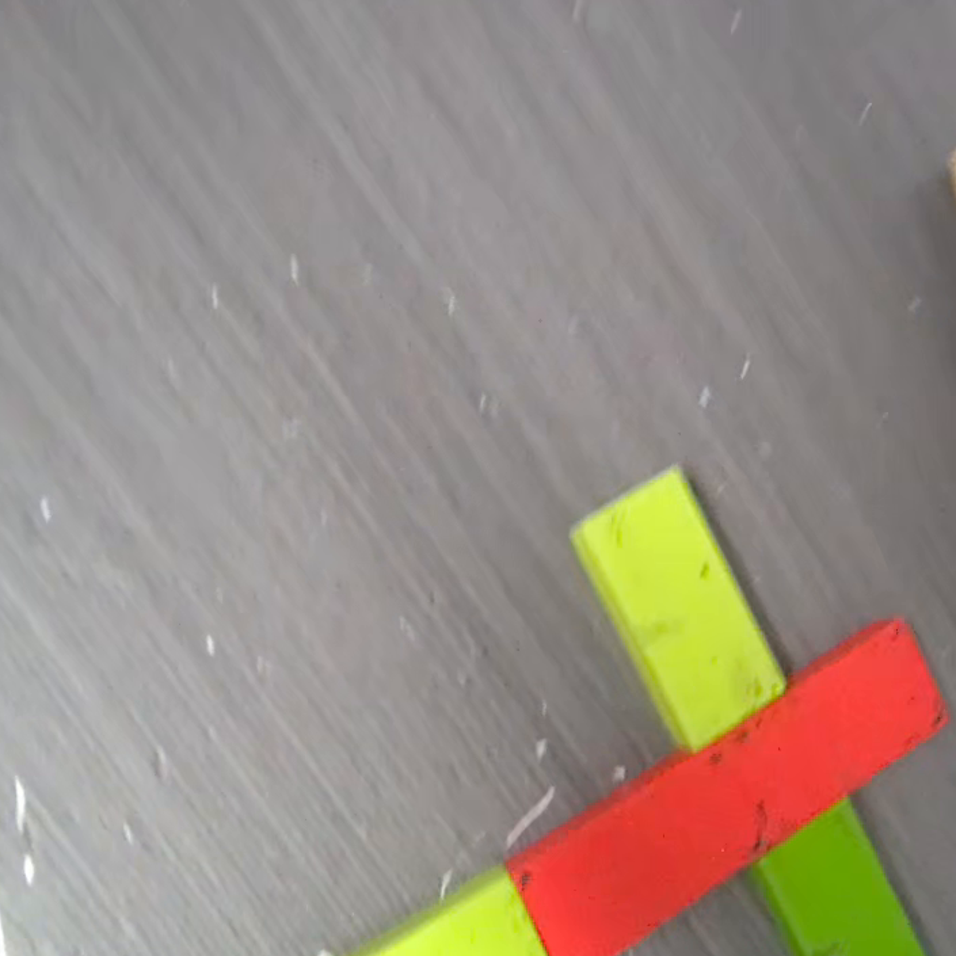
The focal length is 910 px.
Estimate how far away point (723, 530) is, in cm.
24.3
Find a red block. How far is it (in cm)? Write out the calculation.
Position in the image: (731, 796)
Edge pixels: (536, 924), (929, 672)
Apparent span = √((929 − 536)² + (924 − 672)²) = 467 px
Real span ≈ 11.7 cm
Distance = focal length × real span ÷ apparent span = 910 × 11.7 ÷ 467 = 22.8 cm
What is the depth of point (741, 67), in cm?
25.3
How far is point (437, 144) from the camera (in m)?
0.230
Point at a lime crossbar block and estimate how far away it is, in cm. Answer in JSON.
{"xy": [650, 553], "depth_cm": 22.3}
